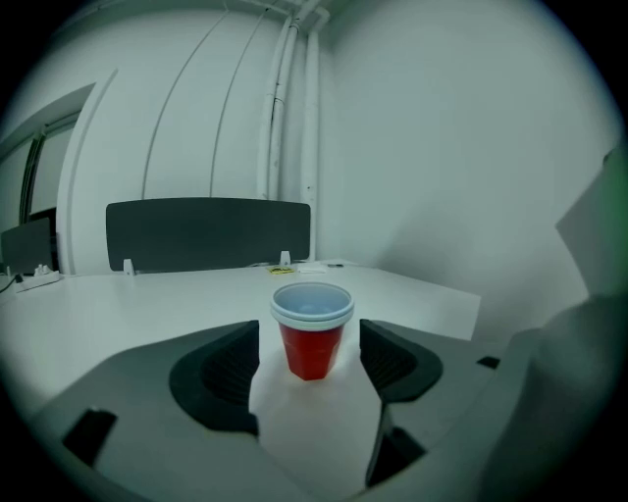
Query: Let me check the distance from pixel (398, 214) to the dark partition panel @ (205, 236).
(A) 74.7cm
(B) 120.2cm
(C) 193.3cm
Result: A
Query: In this image, which is closer: the dark partition panel @ (205, 236) or pixel (288, 192)?
(A) pixel (288, 192)
(B) the dark partition panel @ (205, 236)
Result: B
Query: Give me the difference in range between pixel (329, 187) and pixel (219, 282), the first being farther.
(A) 44.2cm
(B) 69.5cm
(C) 109.5cm
Result: A
Query: Judging from the image, how far is pixel (219, 282) from pixel (407, 269)?
(A) 67.1cm
(B) 138.6cm
(C) 285.9cm
Result: A
Query: How far is pixel (407, 269) from me, looking through this camera?
(A) 146.4cm
(B) 54.5cm
(C) 89.3cm
Result: B
Query: For this image, determine the depth of pixel (266, 349).
(A) 8.5cm
(B) 4.6cm
(C) 16.0cm
(D) 2.4cm
Result: C
